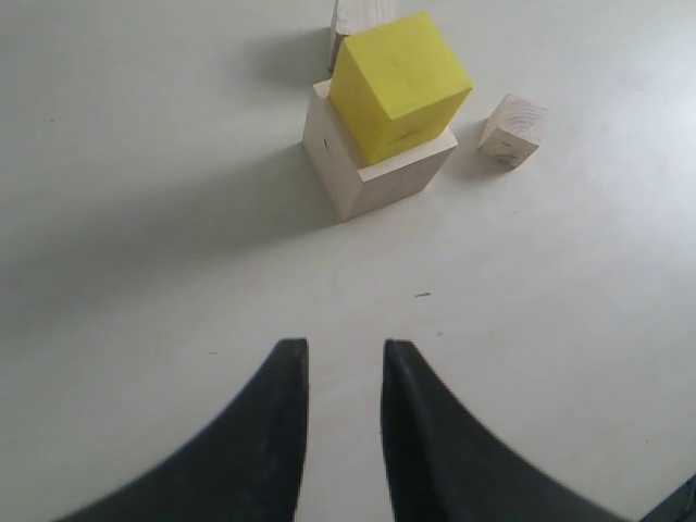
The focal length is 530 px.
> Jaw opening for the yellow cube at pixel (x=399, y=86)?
Around 8.1 cm, I'd say.
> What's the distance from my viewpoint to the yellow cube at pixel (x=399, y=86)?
About 31.3 cm from the camera.
